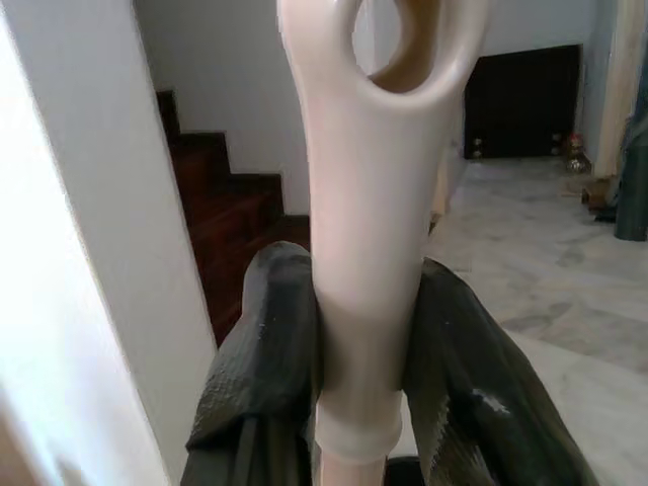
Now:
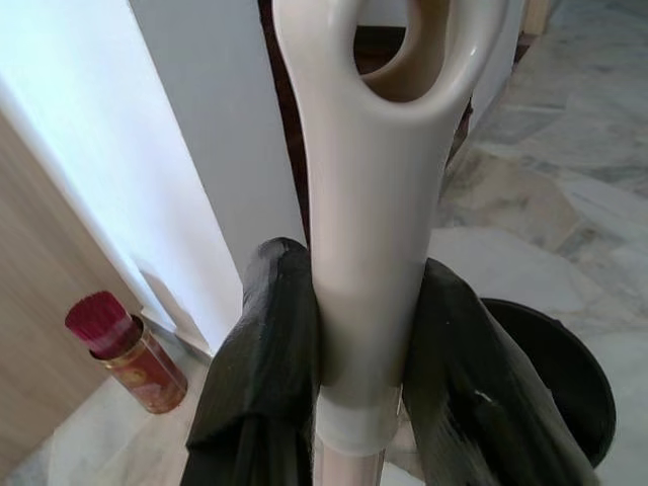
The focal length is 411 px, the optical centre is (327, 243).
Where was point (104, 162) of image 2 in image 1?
[33, 340]
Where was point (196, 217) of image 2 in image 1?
[116, 387]
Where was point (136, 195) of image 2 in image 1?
[59, 371]
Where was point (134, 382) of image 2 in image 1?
out of view
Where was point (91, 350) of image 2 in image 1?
out of view
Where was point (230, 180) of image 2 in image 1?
[151, 350]
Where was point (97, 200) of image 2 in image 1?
[18, 381]
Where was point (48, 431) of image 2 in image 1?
out of view
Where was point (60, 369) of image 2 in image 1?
out of view
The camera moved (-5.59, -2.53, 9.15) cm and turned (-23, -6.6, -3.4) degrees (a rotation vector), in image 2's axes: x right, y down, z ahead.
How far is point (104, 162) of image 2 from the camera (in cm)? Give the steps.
Match in image 1: (33, 340)
Lens distortion: small
Corrected for the turn = (33, 340) rotated by (23, 6.6, 3.4) degrees = (101, 157)
Disparity in y = 157 − 162 = -5 px, too small to triangulate
Estimated depth ≈ 57.4 cm
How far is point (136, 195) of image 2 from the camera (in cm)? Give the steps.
Match in image 1: (59, 371)
Lens distortion: small
Corrected for the turn = (59, 371) rotated by (23, 6.6, 3.4) degrees = (128, 186)
Disparity in y = 186 − 195 = -9 px, too small to triangulate
Estimated depth ≈ 58.7 cm
